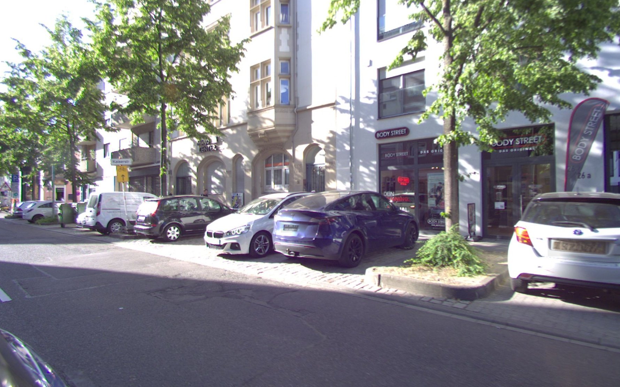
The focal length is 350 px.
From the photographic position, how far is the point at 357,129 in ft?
46.3

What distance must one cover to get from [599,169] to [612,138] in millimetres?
981

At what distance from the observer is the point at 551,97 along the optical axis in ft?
21.7

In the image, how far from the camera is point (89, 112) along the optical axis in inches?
857

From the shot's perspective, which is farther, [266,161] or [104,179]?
[104,179]

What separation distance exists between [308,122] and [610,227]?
1253 cm

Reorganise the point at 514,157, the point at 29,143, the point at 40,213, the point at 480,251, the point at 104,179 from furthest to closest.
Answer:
the point at 104,179 → the point at 29,143 → the point at 40,213 → the point at 514,157 → the point at 480,251

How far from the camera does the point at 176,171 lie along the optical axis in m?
23.9

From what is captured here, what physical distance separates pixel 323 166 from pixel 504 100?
8765 mm

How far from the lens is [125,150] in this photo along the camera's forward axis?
96.6ft

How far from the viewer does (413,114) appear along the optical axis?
41.4 feet

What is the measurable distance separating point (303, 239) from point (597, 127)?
8304mm

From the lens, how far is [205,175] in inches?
861

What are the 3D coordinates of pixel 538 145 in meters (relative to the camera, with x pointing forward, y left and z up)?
(10.24, -6.73, 1.37)

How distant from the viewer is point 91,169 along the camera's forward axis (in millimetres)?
33699

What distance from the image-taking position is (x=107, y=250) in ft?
35.7

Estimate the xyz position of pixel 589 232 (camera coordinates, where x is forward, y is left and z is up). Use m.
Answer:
(4.49, -3.59, -0.48)

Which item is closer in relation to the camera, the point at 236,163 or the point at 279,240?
the point at 279,240

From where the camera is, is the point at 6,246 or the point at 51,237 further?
the point at 51,237

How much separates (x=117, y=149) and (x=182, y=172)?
1110 cm

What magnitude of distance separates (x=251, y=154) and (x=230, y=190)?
258 cm

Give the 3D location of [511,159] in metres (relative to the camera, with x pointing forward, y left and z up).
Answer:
(10.63, -6.17, 1.03)

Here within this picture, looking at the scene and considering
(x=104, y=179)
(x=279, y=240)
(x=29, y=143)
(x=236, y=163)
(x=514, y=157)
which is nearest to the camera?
(x=279, y=240)
